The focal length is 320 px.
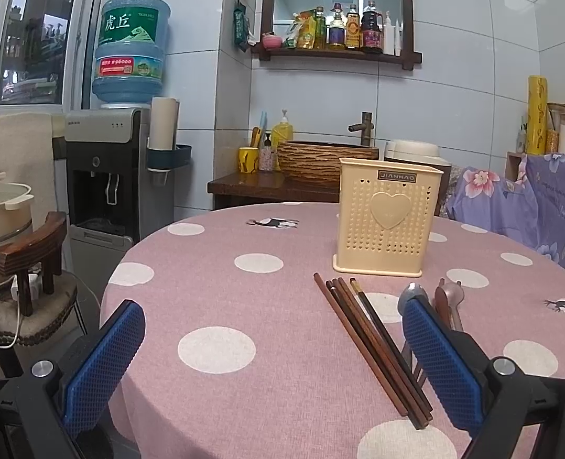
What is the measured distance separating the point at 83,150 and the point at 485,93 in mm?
1705

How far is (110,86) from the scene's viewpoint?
0.870 m

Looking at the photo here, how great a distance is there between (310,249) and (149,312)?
0.291 m

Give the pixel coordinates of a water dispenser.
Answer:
(116, 172)

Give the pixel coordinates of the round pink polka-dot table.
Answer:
[273,381]

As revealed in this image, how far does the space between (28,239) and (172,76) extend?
88.8 cm

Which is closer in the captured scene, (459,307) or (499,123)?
(459,307)

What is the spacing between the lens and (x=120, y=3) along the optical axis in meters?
0.767

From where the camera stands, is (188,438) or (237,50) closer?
(188,438)

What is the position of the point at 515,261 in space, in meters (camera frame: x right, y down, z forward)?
(0.444, 0.068, 0.495)

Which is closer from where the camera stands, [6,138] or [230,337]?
[230,337]

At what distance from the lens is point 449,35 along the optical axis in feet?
3.793

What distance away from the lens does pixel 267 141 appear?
4.424 ft

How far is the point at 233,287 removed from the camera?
0.390 m

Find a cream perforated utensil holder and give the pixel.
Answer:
(388, 224)

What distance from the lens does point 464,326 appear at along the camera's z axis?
31.2cm

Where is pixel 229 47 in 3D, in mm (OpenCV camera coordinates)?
(-202, -702, 1091)

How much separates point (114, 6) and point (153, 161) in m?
0.573

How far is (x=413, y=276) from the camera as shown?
43.8 centimetres

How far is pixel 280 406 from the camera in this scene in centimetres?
21.4
